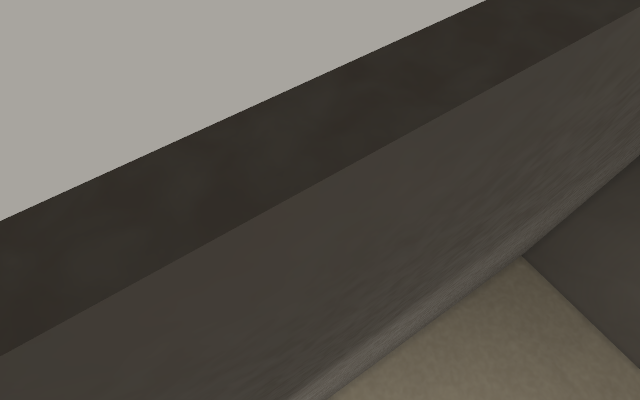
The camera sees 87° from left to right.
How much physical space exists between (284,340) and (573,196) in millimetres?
1379

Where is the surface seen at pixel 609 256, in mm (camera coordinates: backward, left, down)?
(-2162, -1852, 361)

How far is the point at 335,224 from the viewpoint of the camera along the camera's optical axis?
25.4 cm

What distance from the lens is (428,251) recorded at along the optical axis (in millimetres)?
526

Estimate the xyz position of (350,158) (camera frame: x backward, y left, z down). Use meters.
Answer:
(-0.205, -0.019, -0.025)

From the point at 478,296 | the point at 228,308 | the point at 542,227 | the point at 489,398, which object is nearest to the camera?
the point at 228,308

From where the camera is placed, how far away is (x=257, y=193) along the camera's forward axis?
19.5cm

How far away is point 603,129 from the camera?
0.595m

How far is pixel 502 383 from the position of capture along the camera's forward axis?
2.379 meters

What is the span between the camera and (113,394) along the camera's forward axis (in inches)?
10.10

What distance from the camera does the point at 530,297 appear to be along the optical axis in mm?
2680

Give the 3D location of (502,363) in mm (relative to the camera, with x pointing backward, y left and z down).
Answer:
(-2445, -1320, 1183)

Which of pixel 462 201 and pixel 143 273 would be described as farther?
pixel 462 201

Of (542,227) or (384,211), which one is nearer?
(384,211)

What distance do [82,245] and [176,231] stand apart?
5.1cm

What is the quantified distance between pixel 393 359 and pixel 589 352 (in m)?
1.418

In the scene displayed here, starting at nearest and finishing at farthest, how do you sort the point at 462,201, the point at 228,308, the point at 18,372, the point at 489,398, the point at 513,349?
1. the point at 18,372
2. the point at 228,308
3. the point at 462,201
4. the point at 489,398
5. the point at 513,349

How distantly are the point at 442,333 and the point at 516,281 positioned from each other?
77.7 cm

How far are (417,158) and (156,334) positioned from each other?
0.218 meters

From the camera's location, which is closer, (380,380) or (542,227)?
(542,227)

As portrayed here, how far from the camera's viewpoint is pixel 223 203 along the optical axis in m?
0.192

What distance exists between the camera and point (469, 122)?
25.4cm

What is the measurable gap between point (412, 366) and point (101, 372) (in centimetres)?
262.9
